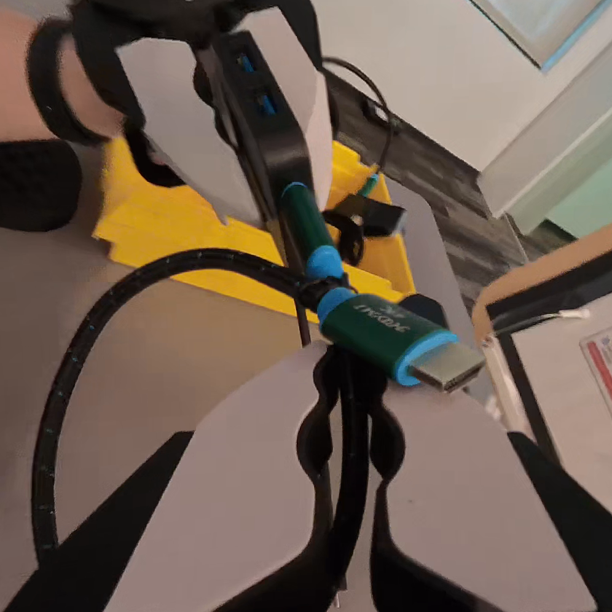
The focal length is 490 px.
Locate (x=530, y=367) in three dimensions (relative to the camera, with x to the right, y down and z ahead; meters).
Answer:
(0.211, 0.060, 0.438)

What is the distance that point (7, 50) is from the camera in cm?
34.4

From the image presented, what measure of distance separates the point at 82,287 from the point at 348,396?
14.47 inches

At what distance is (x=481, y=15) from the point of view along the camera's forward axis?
9.611 ft

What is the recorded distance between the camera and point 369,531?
1.399 ft

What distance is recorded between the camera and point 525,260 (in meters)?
3.39

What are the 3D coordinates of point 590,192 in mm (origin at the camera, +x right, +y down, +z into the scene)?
(2330, -880, 3972)

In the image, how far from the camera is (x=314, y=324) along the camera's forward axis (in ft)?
1.81

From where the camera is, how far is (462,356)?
10.2cm

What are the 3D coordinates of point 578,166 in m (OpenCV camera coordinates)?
(1.878, -0.918, 3.378)

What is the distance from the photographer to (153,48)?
0.22 meters

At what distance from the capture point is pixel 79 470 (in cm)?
33.9

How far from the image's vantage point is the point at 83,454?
0.35m
